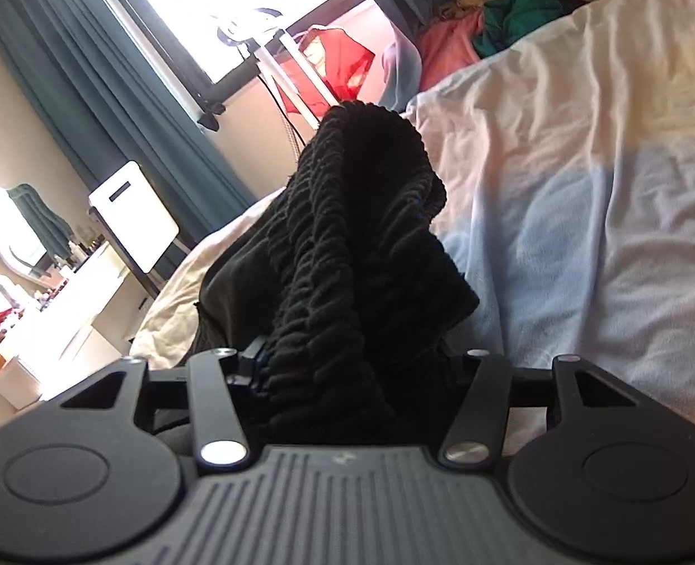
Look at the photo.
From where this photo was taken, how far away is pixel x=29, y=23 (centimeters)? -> about 139.2 centimeters
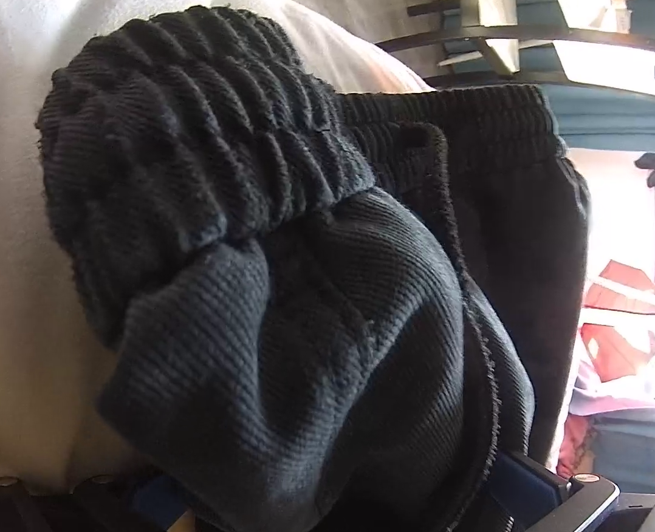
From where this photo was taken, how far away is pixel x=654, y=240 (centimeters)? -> about 152.9 centimeters
